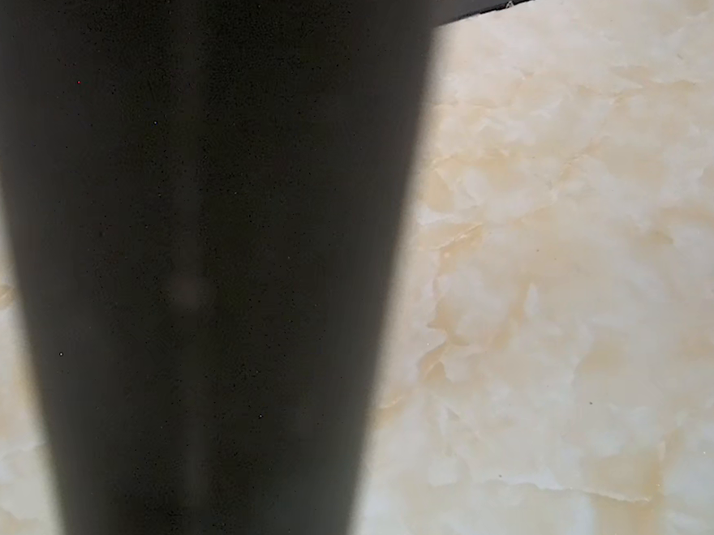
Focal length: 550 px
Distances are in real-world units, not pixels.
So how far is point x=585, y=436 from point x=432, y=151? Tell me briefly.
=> That's roughly 15.8 cm.
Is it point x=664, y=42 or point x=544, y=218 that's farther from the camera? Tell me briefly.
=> The farther one is point x=664, y=42.
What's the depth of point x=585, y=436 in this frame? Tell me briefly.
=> Close to 29.3 cm.
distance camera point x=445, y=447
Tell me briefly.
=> Depth: 27.5 cm.
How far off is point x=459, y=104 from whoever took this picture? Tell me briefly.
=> Its depth is about 37.0 cm.
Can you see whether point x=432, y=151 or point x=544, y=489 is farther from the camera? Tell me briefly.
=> Point x=432, y=151 is the farther one.
